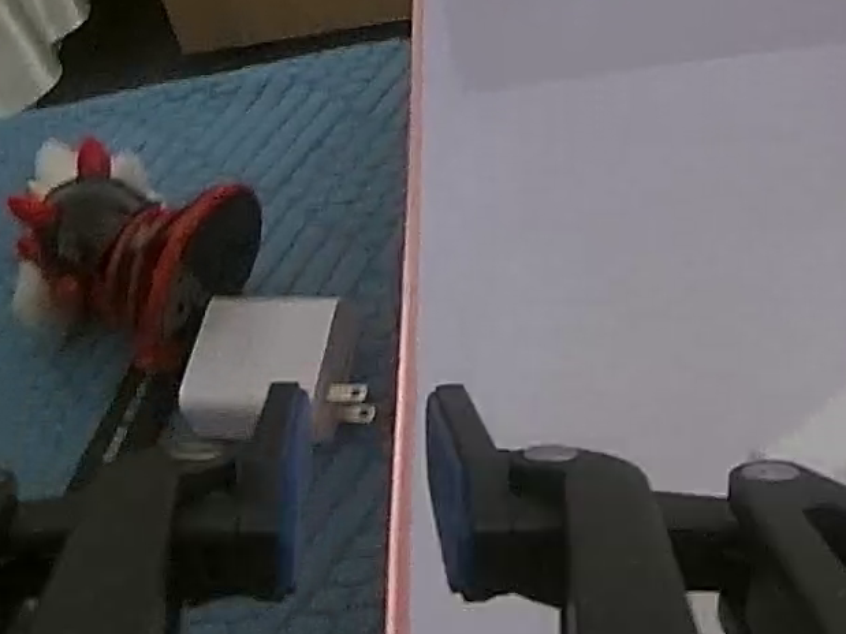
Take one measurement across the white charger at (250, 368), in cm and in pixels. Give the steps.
Actual span: about 5.8 cm
Edge pixels: (185, 368), (350, 368)
Span in the image = 350 - 185 = 165 px
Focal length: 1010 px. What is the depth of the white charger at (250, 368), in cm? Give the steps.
Distance from the camera = focal length * actual span / span in the image = 1010 * 5.8 / 165 = 35.5 cm
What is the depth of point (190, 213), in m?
0.375
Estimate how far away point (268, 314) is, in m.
0.359
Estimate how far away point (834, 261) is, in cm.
35.4
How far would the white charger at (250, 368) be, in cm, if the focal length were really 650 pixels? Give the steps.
Distance from the camera = focal length * actual span / span in the image = 650 * 5.8 / 165 = 22.8 cm
